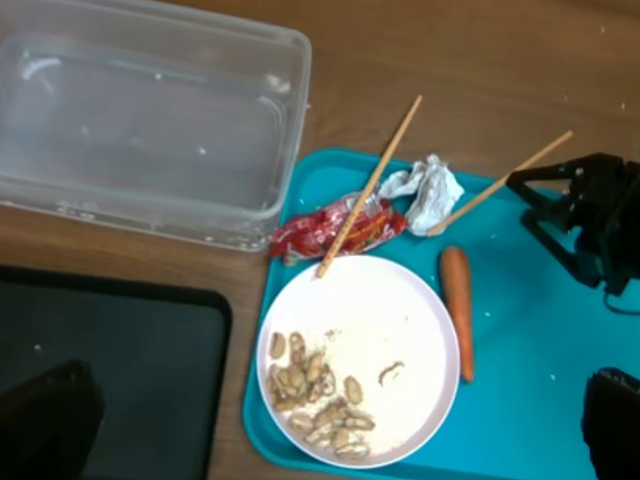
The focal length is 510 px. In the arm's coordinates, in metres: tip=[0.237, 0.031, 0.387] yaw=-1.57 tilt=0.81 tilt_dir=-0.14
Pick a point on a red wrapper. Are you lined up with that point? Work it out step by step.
Red wrapper: pixel (301, 239)
Going straight down, the gripper lands at: (277, 386)
Error right in the picture ≈ 0.016 m
Error up in the picture ≈ 0.132 m
Picture right, in the arm's axes = (cos(yaw), sin(yaw)) = (cos(-1.57), sin(-1.57)) = (0.001, -1.000)
Picture up, in the arm's axes = (-sin(yaw), cos(yaw)) = (1.000, 0.001)
Move = error right · picture right + error up · picture up = 0.016 · (0.001, -1.000) + 0.132 · (1.000, 0.001) = (0.132, -0.016) m
Target = tip + move = (0.237, 0.031) + (0.132, -0.016) = (0.369, 0.015) m
Distance to move = √(0.132² + (-0.016)²) = 0.133 m
Lined up (within 0.02 m)? 0.133 ≥ 0.02, so no
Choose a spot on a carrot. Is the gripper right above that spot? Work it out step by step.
Carrot: pixel (455, 269)
Going straight down, the gripper lands at: (277, 386)
Error right in the picture ≈ 0.166 m
Error up in the picture ≈ 0.109 m
Picture right, in the arm's axes = (cos(yaw), sin(yaw)) = (cos(-1.57), sin(-1.57)) = (0.001, -1.000)
Picture up, in the arm's axes = (-sin(yaw), cos(yaw)) = (1.000, 0.001)
Move = error right · picture right + error up · picture up = 0.166 · (0.001, -1.000) + 0.109 · (1.000, 0.001) = (0.109, -0.166) m
Target = tip + move = (0.237, 0.031) + (0.109, -0.166) = (0.346, -0.135) m
Distance to move = √(0.109² + (-0.166)²) = 0.199 m
Lined up (within 0.02 m)? 0.199 ≥ 0.02, so no
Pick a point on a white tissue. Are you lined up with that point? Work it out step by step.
White tissue: pixel (430, 181)
Going straight down, the gripper lands at: (277, 386)
Error right in the picture ≈ 0.134 m
Error up in the picture ≈ 0.186 m
Picture right, in the arm's axes = (cos(yaw), sin(yaw)) = (cos(-1.57), sin(-1.57)) = (0.001, -1.000)
Picture up, in the arm's axes = (-sin(yaw), cos(yaw)) = (1.000, 0.001)
Move = error right · picture right + error up · picture up = 0.134 · (0.001, -1.000) + 0.186 · (1.000, 0.001) = (0.186, -0.134) m
Target = tip + move = (0.237, 0.031) + (0.186, -0.134) = (0.423, -0.103) m
Distance to move = √(0.186² + (-0.134)²) = 0.229 m
Lined up (within 0.02 m)? 0.229 ≥ 0.02, so no
